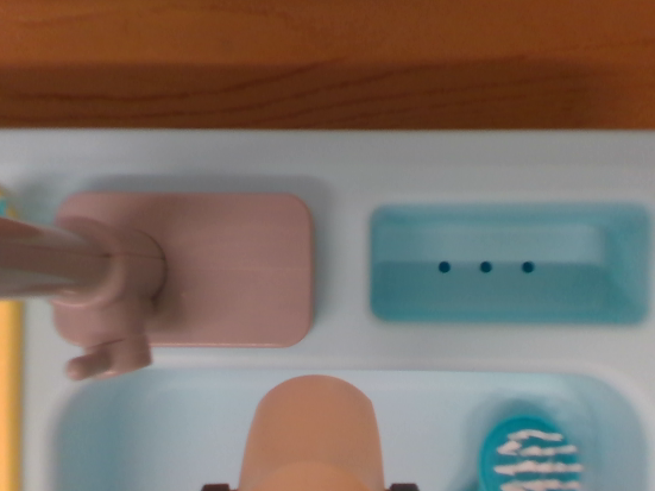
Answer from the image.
[INFO] the small lever at [112, 358] z distance from camera: 195 mm.
[INFO] depth to the pale blue sink basin at [118, 445]: 295 mm.
[INFO] the detergent bottle at [315, 452] camera range: 133 mm.
[INFO] depth of the spot at pixel [186, 381]: 304 mm.
